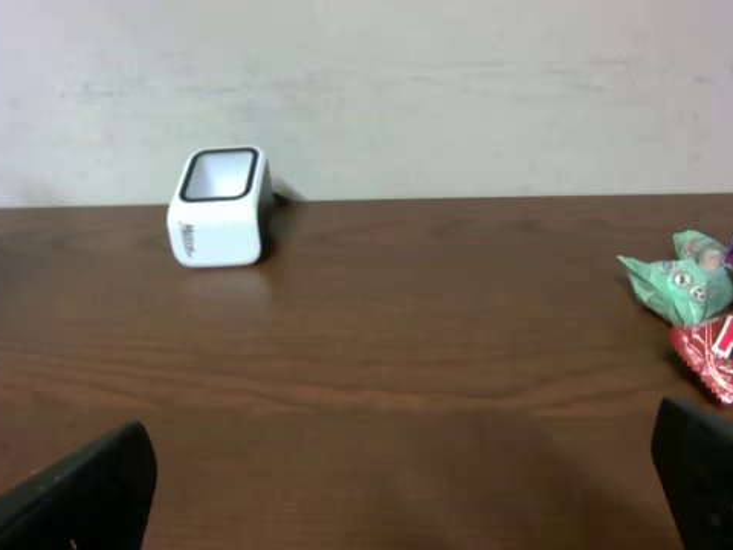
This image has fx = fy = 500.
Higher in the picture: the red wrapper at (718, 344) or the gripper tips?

the red wrapper at (718, 344)

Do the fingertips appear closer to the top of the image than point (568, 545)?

yes

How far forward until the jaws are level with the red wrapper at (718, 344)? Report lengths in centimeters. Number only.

19.1

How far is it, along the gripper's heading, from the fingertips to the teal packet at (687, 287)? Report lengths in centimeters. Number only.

25.7

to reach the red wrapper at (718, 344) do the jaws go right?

yes

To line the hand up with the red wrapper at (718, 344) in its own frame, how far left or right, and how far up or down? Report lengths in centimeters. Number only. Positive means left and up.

(-20.5, -9.7)

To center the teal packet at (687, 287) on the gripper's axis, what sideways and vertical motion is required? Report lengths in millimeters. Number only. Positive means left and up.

(-219, -90)

